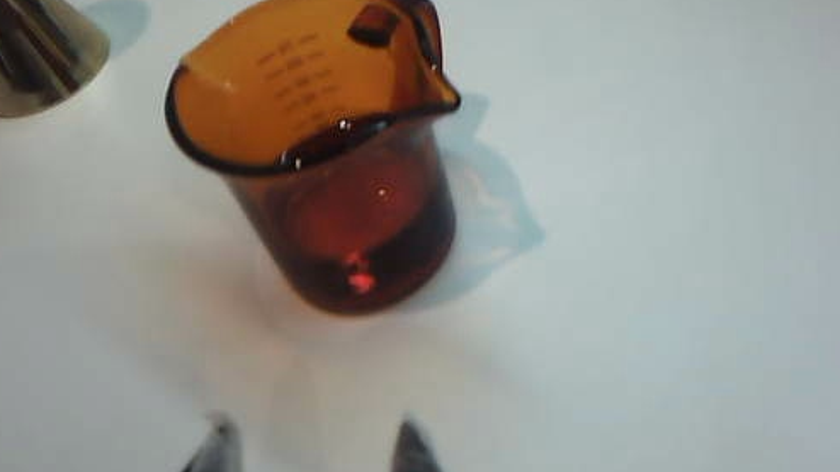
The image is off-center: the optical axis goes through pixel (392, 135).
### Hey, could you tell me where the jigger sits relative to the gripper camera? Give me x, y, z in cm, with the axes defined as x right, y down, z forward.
(-13.0, -3.0, 28.0)

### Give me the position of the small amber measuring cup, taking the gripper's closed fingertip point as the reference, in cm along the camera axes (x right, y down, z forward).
(-1.2, -4.7, 10.7)

